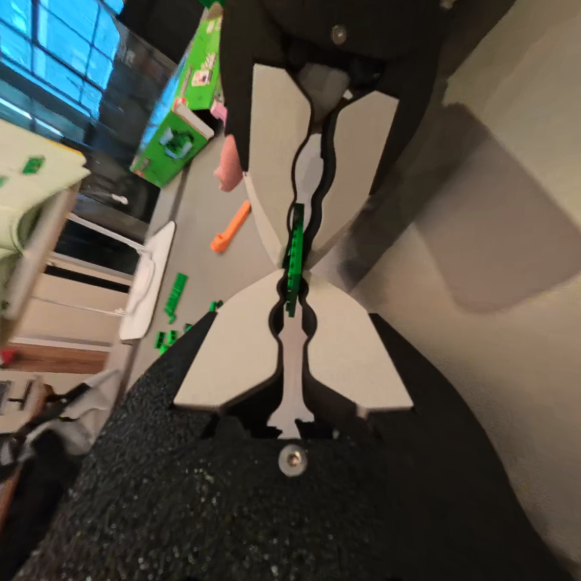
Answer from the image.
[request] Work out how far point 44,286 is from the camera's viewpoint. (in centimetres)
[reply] 284.1 centimetres.
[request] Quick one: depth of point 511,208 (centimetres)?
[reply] 11.3 centimetres.
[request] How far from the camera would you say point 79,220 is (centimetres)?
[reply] 42.6 centimetres.
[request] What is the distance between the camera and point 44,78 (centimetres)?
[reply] 361.9 centimetres.
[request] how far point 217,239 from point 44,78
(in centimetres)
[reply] 576.3 centimetres.
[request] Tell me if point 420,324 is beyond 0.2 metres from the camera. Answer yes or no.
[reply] No.
